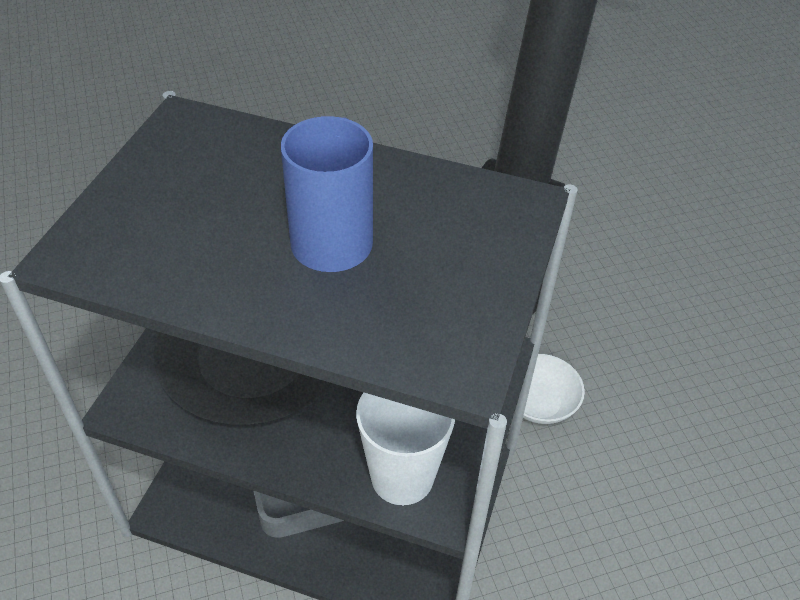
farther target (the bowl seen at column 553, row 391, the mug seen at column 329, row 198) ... bowl
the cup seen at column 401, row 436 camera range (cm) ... 84.9
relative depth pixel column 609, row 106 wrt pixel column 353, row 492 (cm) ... 83.3
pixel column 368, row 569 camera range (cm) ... 101.9
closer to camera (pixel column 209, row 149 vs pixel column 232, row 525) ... pixel column 209, row 149
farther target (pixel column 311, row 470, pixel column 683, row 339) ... pixel column 683, row 339
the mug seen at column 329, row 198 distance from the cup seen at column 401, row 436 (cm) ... 29.1
